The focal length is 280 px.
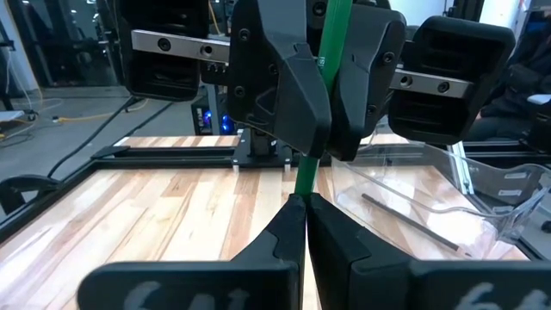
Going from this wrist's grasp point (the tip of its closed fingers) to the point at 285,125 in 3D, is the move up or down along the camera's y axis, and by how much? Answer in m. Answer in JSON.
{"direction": "up", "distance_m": 0.030}

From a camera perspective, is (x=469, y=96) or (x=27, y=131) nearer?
(x=469, y=96)

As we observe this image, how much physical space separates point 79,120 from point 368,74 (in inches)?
173.52

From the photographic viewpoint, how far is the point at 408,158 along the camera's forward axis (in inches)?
23.14

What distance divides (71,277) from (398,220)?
455 mm

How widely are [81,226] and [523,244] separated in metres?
0.65

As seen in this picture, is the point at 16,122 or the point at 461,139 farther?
the point at 16,122

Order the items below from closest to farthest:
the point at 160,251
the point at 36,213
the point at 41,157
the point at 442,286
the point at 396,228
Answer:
the point at 442,286
the point at 160,251
the point at 396,228
the point at 36,213
the point at 41,157

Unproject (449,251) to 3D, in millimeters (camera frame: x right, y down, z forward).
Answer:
(229, 125, 369)

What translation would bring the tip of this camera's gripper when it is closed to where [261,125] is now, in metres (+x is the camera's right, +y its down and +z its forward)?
(-0.018, -0.034, 0.021)

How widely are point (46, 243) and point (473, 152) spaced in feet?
2.61

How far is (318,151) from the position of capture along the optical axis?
7.8cm

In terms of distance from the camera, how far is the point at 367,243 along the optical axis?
6.6 cm

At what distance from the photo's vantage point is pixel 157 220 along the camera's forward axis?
44.6cm

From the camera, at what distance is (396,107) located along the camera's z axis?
0.16 metres

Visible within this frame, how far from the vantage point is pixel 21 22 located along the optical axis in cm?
388.9

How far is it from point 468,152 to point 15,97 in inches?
204.08

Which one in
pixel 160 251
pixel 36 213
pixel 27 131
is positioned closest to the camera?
pixel 160 251

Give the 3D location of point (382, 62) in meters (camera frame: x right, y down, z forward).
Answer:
(0.046, -0.042, 0.123)

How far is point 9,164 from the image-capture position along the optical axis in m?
2.48

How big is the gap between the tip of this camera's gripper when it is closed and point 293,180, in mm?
444

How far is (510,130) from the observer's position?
1286 mm

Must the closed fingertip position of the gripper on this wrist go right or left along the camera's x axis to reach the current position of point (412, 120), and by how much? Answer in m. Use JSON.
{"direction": "right", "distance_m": 0.069}

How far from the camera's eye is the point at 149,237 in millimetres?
412

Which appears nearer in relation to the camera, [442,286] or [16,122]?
[442,286]

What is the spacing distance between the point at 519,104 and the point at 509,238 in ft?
4.38

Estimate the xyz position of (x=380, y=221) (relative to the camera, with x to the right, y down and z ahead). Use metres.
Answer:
(0.156, 0.098, 0.427)
